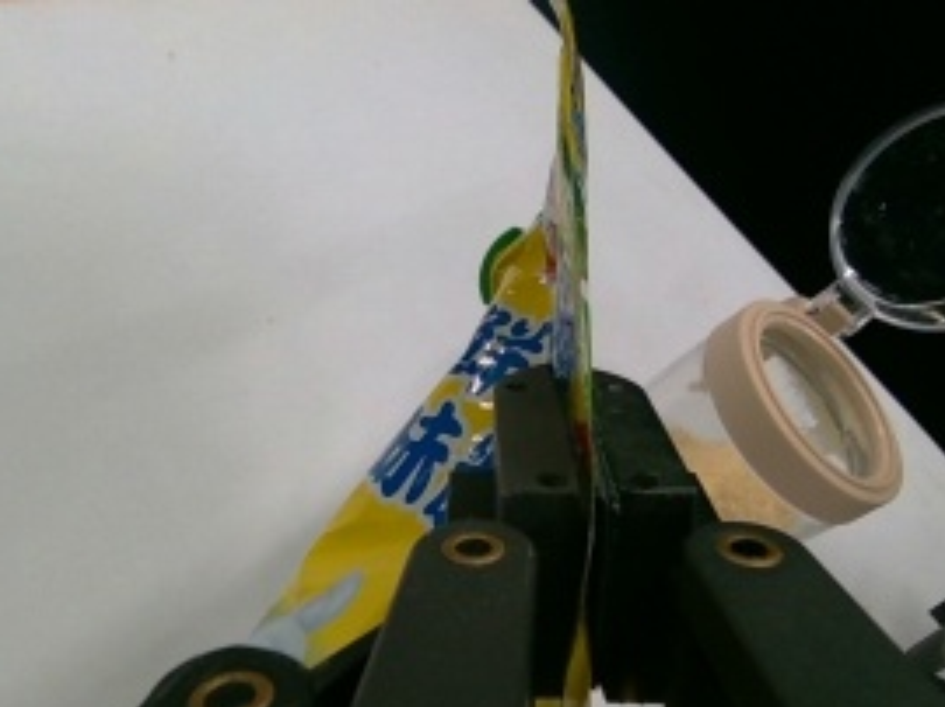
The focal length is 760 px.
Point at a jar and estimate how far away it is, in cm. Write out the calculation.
Position in the image: (761, 397)
Endpoints: (720, 326), (833, 523)
Size in pixels = √((833 - 720)² + (523 - 326)²) = 227 px
Actual size ≈ 7.3 cm
Distance = focal length · actual size / size in pixels = 760 · 7.3 / 227 = 24.4 cm
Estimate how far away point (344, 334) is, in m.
0.275
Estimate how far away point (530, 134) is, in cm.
42.6
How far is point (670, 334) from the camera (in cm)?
40.2
